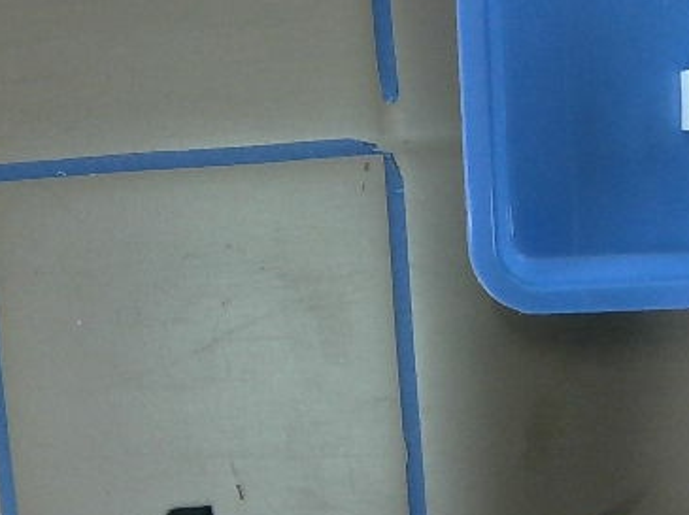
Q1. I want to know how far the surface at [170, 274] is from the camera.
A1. 20.1 inches

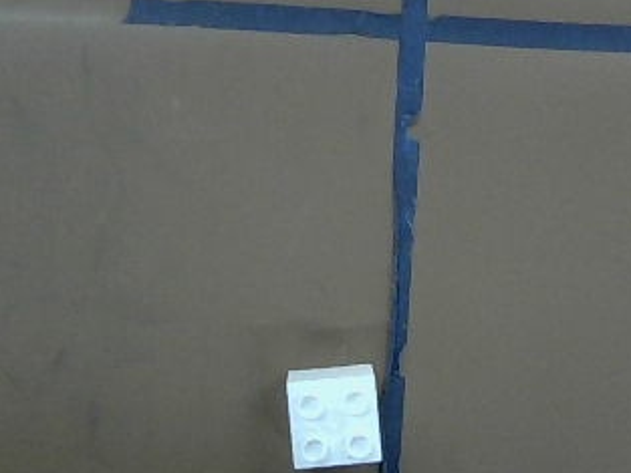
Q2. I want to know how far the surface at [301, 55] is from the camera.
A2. 13.5 inches

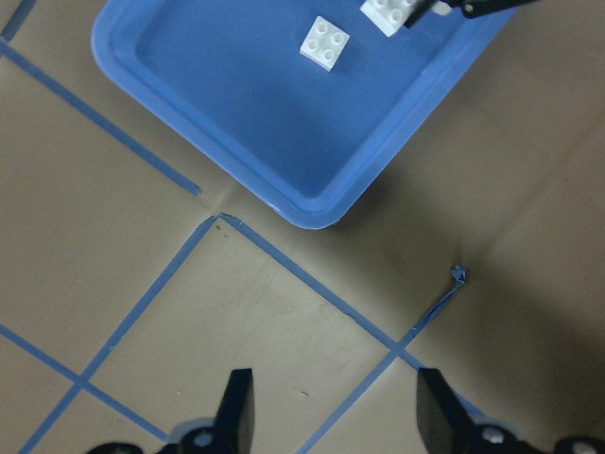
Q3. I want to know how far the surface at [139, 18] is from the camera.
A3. 15.0 inches

